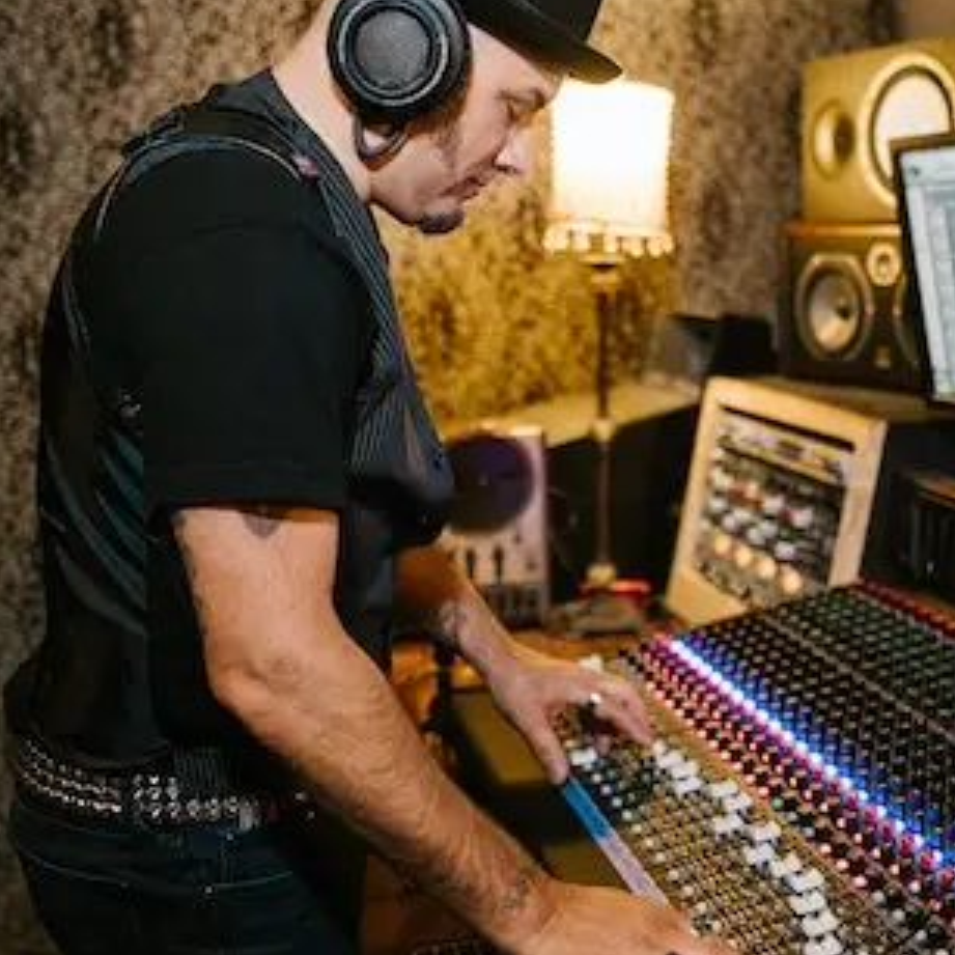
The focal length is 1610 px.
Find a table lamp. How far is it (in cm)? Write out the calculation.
Location: (608, 237)
Edge pixels: (601, 629), (614, 82)
Size in the image = sqrt((614 - 601)^2 + (629 - 82)^2) = 547 px
Physical size ≈ 64.6 cm
Distance = focal length * physical size / size in the image = 1610 * 64.6 / 547 = 190.1 cm
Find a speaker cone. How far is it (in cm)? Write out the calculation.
Location: (903, 113)
Edge pixels: (869, 185), (931, 60)
Size in the image = sqrt((931 - 869)^2 + (185 - 60)^2) = 140 px
Physical size ≈ 16.1 cm
Distance = focal length * physical size / size in the image = 1610 * 16.1 / 140 = 185.2 cm
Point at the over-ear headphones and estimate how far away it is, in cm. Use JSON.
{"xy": [402, 1], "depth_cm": 103.7}
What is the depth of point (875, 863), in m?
1.065
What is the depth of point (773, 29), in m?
2.299
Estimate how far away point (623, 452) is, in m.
1.982
